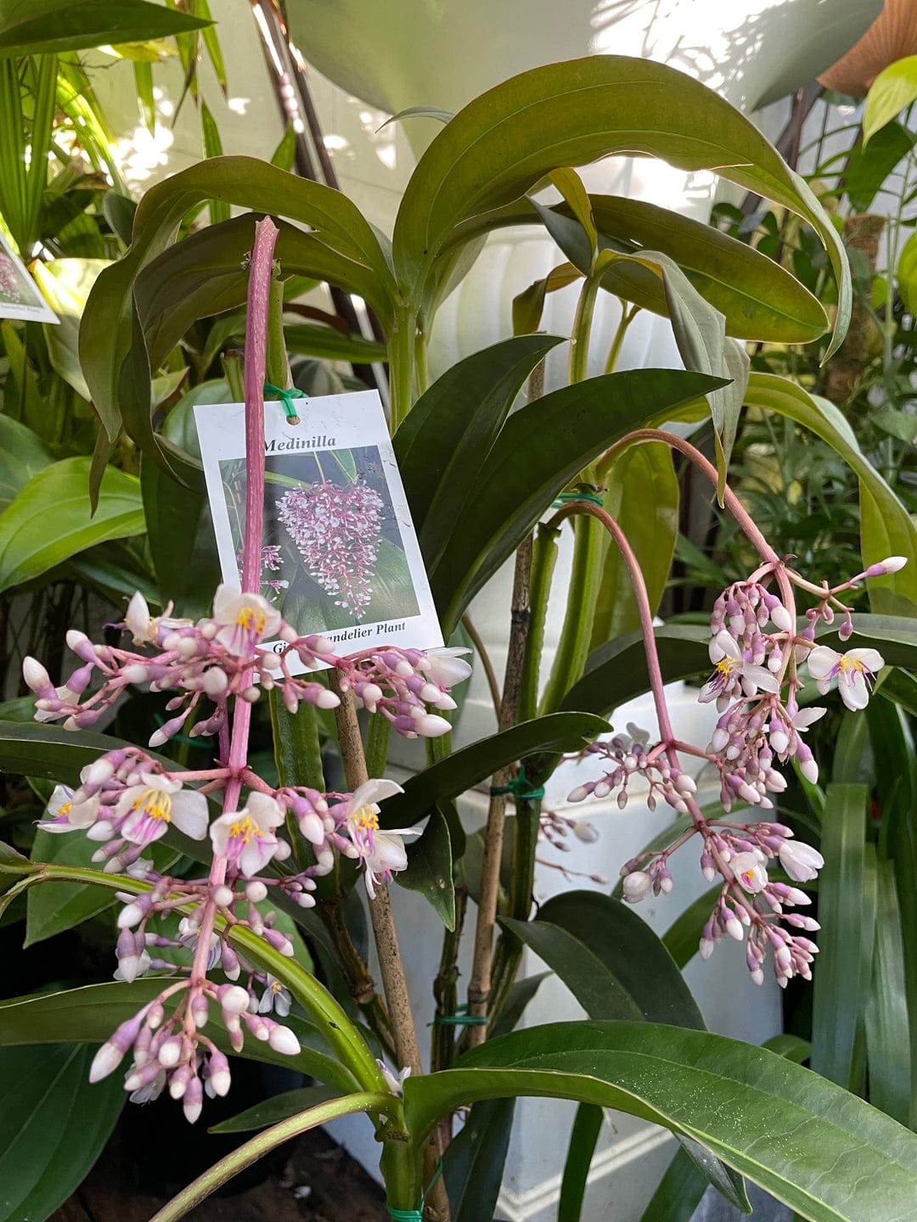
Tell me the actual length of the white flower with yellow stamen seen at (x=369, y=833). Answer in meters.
about 0.047 m
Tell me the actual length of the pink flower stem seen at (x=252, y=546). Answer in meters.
about 0.318 m
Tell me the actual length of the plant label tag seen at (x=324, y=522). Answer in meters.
about 0.144 m
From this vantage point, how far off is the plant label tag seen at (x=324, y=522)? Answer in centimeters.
about 53.7 cm
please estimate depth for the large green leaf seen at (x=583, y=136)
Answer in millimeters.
about 566 mm
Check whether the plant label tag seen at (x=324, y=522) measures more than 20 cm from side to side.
no
